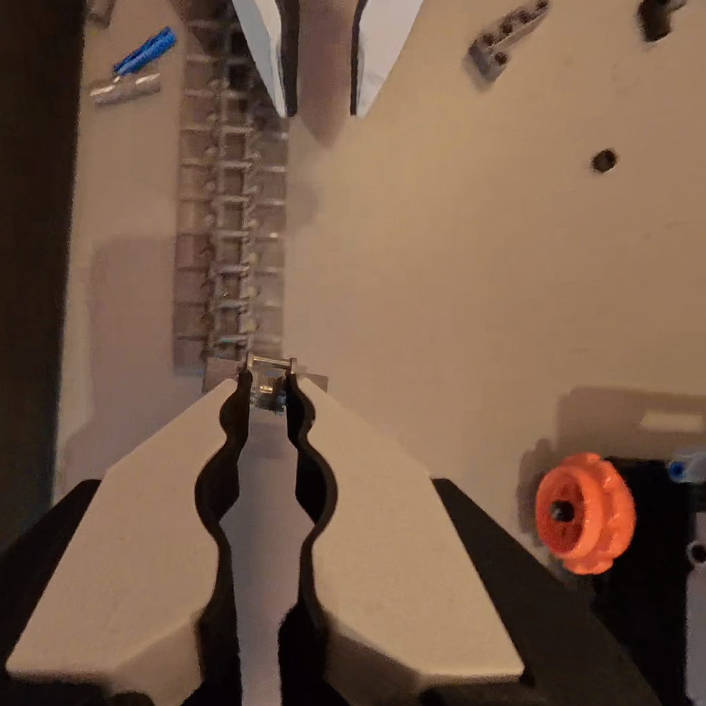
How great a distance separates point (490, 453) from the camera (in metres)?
0.203

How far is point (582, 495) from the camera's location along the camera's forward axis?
0.184 meters

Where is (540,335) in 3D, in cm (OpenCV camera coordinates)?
(6.8, -0.3, 21.5)

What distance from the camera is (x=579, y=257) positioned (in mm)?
223

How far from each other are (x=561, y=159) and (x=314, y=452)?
17.6 centimetres

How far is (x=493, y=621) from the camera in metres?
0.069

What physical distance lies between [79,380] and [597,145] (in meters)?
0.214

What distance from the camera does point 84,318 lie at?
0.173 meters

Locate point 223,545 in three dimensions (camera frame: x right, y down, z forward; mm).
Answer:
(-21, 31, 75)

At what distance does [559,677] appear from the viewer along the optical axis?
2.46 inches

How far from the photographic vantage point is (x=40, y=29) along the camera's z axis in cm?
16.8

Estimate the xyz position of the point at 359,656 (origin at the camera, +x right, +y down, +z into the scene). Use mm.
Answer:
(1, 40, 63)

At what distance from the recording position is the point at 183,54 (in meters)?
0.196

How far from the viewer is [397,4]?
14.6 cm
